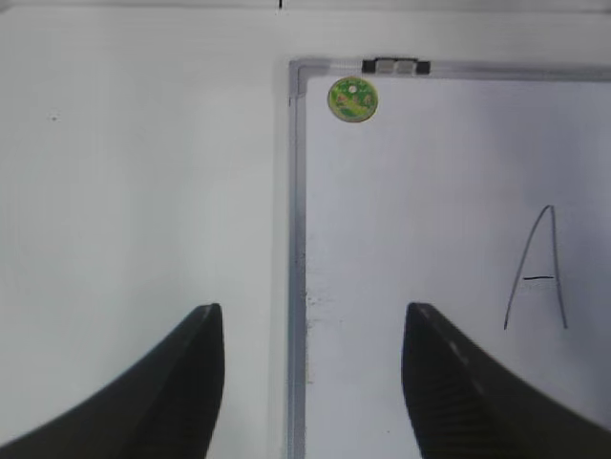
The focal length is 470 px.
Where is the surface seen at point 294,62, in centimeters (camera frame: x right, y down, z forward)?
(-1.2, -16.0, 50.1)

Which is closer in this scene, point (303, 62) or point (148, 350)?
point (148, 350)

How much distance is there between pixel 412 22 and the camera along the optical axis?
534 mm

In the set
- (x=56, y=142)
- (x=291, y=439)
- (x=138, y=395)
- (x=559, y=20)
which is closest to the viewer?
(x=138, y=395)

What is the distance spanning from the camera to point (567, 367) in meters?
0.429

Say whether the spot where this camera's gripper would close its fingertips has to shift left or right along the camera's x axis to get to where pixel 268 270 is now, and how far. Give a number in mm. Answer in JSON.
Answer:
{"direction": "left", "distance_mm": 38}

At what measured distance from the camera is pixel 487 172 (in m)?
0.480

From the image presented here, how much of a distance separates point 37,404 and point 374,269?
0.316m

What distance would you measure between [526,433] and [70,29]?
57.3cm

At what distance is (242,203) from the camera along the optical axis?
0.464 m

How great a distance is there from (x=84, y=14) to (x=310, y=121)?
275 mm

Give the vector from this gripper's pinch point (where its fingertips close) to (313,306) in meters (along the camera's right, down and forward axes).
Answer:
(0.005, 0.050, 0.314)

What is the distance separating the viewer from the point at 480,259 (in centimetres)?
45.4

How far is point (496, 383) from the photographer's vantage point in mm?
81

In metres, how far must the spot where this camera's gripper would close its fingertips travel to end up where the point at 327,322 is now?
0.317

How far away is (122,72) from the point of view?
0.498m

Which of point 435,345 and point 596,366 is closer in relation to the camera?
point 435,345

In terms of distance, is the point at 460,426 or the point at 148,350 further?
the point at 148,350

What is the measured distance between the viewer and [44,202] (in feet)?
1.489

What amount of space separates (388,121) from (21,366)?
0.411m

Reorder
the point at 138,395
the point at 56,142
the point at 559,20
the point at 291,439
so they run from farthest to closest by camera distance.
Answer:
the point at 559,20 > the point at 56,142 > the point at 291,439 > the point at 138,395

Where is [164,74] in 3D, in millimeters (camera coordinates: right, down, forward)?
(-149, -148, 500)

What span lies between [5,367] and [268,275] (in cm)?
23.9

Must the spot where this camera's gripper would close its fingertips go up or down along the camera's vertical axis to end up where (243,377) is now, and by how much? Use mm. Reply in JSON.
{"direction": "down", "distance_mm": 109}

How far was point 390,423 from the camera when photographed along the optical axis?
40.8cm

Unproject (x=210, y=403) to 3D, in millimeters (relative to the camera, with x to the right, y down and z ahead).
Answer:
(-21, 42, 106)

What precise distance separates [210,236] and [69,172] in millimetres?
153
